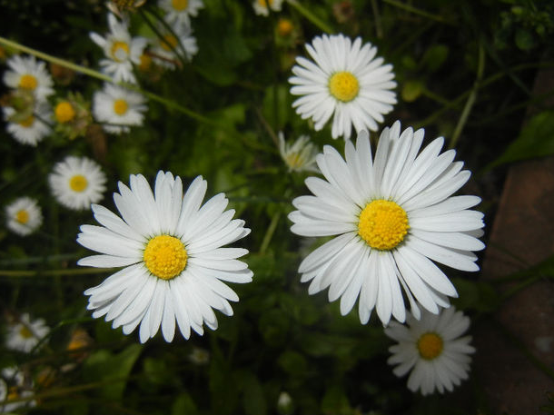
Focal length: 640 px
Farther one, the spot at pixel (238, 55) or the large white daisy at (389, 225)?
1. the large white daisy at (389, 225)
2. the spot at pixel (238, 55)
2. the spot at pixel (238, 55)
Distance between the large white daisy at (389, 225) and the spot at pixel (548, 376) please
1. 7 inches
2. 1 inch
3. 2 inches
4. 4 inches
3. 2 inches
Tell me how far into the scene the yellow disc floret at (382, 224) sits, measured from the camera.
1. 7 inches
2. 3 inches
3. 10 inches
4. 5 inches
2. 3 inches
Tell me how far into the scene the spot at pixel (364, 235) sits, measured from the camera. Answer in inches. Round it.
3 inches.
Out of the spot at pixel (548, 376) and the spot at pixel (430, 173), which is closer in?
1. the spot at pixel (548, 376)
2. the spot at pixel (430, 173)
2. the spot at pixel (430, 173)
